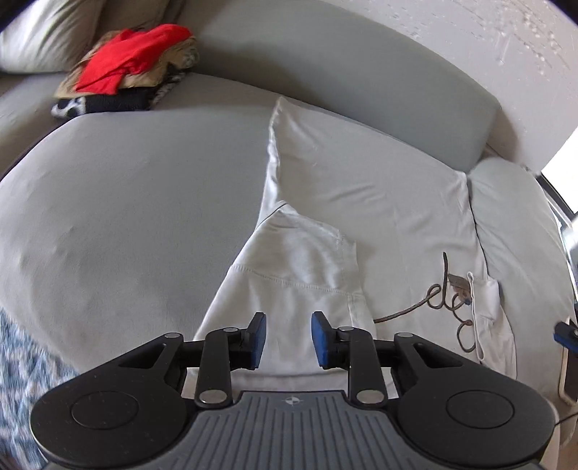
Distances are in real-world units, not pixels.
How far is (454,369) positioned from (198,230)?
24.4cm

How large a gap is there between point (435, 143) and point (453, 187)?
138 millimetres

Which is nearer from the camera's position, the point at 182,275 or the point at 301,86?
the point at 182,275

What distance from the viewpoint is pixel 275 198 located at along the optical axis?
30.9 centimetres

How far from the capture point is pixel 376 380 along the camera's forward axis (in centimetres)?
6.5

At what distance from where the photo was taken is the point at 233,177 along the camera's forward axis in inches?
12.47

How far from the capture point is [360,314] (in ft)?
0.781

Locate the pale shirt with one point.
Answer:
(361, 202)

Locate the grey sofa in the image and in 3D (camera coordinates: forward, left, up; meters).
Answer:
(126,202), at (0.254, 0.190, 0.054)

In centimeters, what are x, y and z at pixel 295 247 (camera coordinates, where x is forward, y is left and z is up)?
(27.0, -0.2, 0.3)

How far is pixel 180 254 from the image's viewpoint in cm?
22.9

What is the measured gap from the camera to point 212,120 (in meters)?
0.390

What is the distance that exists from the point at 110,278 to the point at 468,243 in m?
0.505

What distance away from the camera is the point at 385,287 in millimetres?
270

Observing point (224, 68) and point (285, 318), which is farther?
point (224, 68)

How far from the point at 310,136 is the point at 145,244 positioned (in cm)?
32.5

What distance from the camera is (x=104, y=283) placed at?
19.3cm

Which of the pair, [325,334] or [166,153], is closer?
[325,334]

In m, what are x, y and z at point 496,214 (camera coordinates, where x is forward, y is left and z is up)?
(0.423, -0.421, 0.074)
